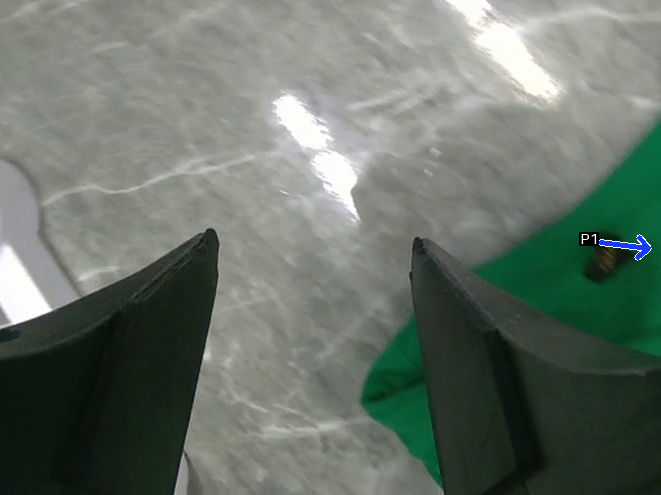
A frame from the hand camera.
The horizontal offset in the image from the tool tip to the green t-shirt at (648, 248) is 119 millimetres right.
